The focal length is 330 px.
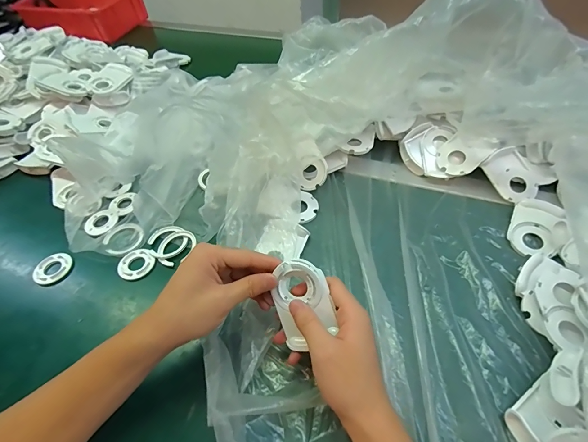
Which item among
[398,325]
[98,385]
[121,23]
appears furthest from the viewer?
[121,23]

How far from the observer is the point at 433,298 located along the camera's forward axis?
1.191 ft

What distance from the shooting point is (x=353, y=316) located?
29.1cm

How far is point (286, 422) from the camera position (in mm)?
301

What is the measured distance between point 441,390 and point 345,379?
0.401ft

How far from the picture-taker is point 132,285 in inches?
16.38

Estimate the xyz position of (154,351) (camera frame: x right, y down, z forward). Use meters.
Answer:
(-0.115, 0.108, 0.283)

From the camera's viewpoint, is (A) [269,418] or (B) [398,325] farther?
(B) [398,325]

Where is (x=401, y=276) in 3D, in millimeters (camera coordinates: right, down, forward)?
(125, 64, 386)

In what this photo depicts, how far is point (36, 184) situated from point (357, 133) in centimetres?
52.1

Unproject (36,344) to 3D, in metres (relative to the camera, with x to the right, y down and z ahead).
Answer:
(-0.279, 0.134, 0.376)

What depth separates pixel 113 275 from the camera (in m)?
0.426

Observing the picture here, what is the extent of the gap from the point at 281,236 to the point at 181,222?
0.155 m

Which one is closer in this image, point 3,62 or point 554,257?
point 554,257

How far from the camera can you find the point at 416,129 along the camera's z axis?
512 mm

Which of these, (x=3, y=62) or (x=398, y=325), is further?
(x=3, y=62)

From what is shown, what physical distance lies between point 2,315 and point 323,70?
0.509 meters

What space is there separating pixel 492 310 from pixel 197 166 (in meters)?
0.446

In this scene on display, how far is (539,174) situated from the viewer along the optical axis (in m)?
0.463

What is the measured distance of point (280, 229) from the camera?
423 millimetres

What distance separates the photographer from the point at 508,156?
470 mm

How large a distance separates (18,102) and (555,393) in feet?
2.882

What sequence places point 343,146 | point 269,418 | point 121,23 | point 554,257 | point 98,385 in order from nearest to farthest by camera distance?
point 98,385 < point 269,418 < point 554,257 < point 343,146 < point 121,23
